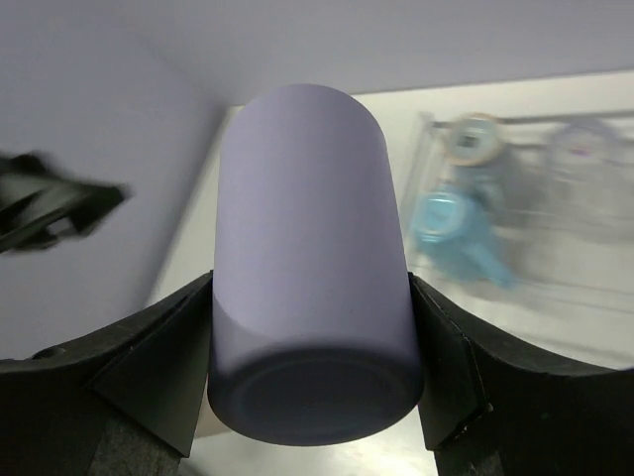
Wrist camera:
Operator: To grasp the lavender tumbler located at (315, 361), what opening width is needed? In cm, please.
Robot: About 6.2 centimetres.
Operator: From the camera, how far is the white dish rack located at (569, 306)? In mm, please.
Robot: Its depth is about 430 millimetres.
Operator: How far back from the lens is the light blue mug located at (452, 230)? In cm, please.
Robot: 37.1 centimetres.
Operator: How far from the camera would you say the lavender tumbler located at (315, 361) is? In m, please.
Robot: Depth: 0.099 metres.
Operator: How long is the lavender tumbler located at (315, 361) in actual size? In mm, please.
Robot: around 133 millimetres
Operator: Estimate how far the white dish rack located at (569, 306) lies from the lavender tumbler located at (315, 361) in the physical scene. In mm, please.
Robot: Somewhere around 434 millimetres.
